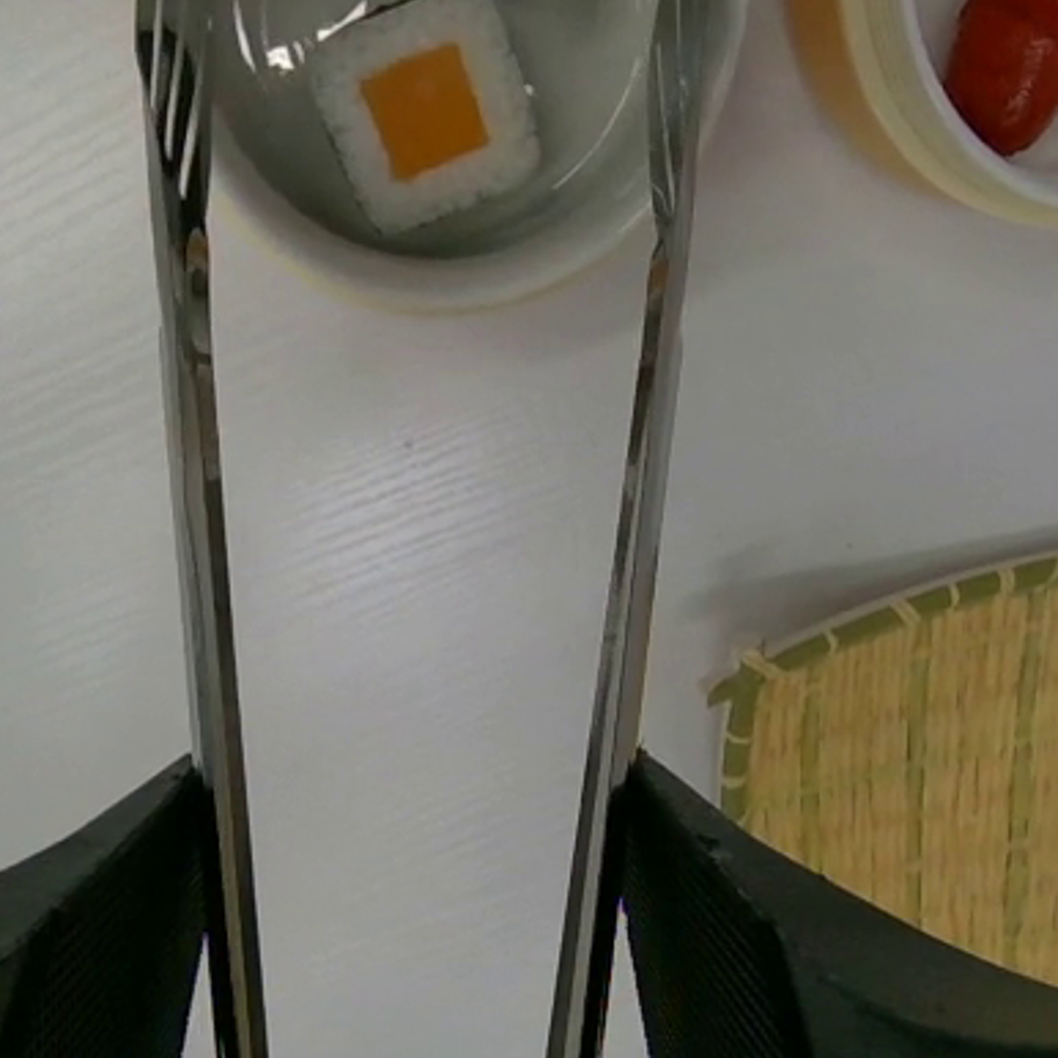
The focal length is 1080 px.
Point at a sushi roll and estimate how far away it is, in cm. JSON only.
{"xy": [423, 97], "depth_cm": 21.3}
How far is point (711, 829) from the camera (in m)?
0.114
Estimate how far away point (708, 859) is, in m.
0.103
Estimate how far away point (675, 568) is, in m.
0.301
